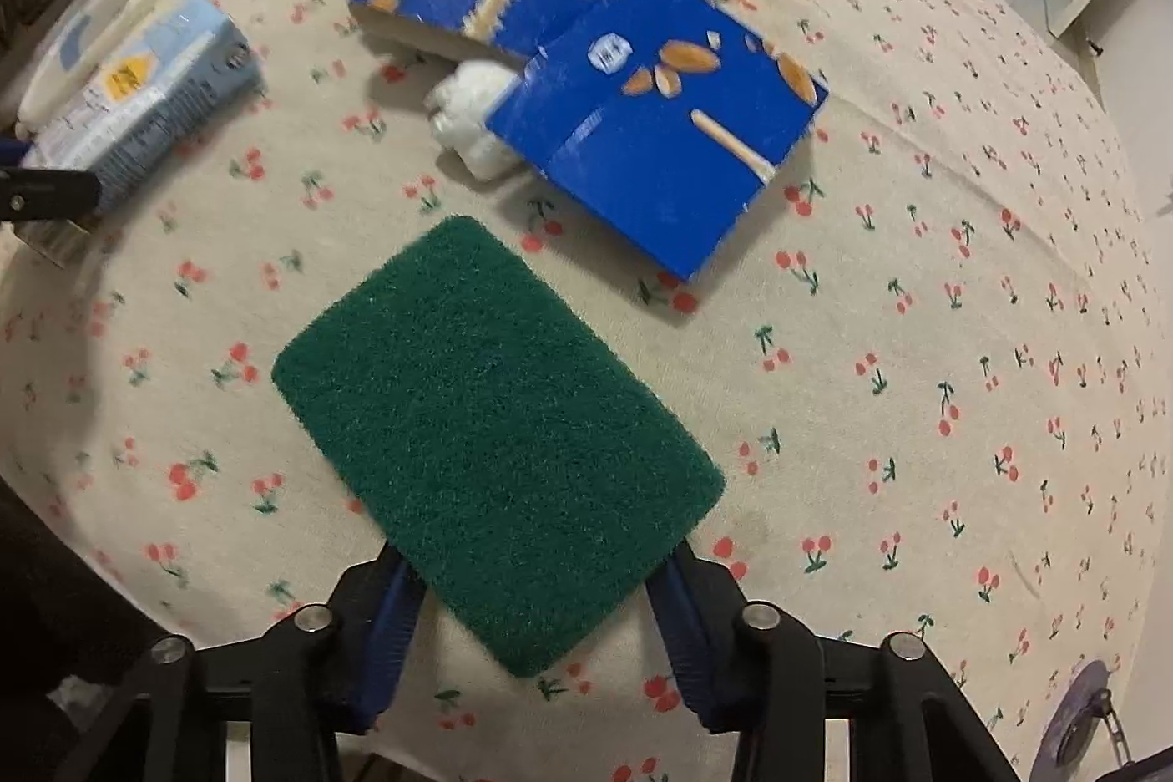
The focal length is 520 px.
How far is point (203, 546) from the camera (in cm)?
12.4
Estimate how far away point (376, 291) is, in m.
0.103
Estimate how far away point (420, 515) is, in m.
0.093
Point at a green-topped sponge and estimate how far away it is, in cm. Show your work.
Pixel: (493, 429)
Edges: (385, 536), (605, 342)
Apparent size = sqrt((605 - 385)**2 + (536 - 342)**2) = 293 px
Real size ~ 5.7 cm
Distance from the camera = focal length * real size / apparent size = 520 * 5.7 / 293 = 10.1 cm
